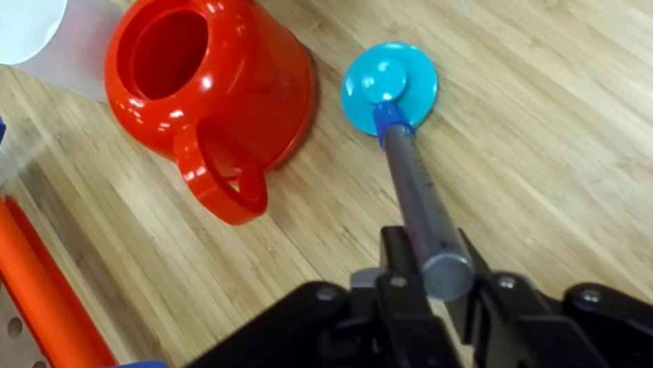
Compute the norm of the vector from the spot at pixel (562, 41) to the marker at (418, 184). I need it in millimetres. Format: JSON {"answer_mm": 155}
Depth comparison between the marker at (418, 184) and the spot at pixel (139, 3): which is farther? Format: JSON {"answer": "spot at pixel (139, 3)"}
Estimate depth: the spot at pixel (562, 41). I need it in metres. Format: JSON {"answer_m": 0.274}
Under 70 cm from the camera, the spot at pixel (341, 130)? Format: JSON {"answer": true}
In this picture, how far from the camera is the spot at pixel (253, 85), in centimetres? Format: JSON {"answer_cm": 26.0}
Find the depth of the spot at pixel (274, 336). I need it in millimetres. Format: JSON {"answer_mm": 103}
